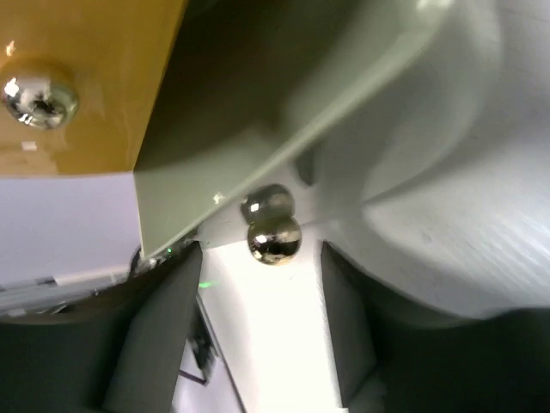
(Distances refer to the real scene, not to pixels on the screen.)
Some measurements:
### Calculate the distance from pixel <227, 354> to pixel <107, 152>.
0.289 metres

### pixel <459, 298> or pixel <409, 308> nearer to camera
pixel <409, 308>

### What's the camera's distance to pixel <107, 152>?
0.186 metres

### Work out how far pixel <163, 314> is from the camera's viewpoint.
0.097 metres

